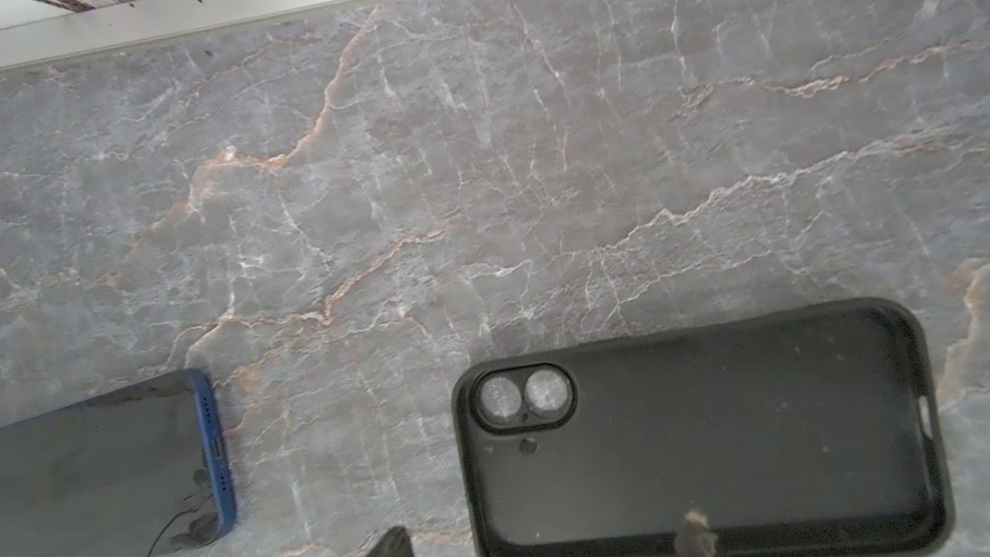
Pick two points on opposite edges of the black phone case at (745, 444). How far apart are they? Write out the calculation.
Real span ~ 15.5 cm
Edges: (466, 484), (937, 418)
Apparent span = sqrt((937 - 466)**2 + (484 - 418)**2) = 476 px
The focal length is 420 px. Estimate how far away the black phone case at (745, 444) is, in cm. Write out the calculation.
Depth = focal length * real span / apparent span = 420 * 15.5 / 476 = 13.7 cm
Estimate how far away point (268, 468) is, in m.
0.177
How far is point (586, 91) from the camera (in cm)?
15.3
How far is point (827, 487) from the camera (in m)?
0.133
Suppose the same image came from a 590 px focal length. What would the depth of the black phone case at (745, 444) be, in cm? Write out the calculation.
Depth = focal length * real span / apparent span = 590 * 15.5 / 476 = 19.2 cm
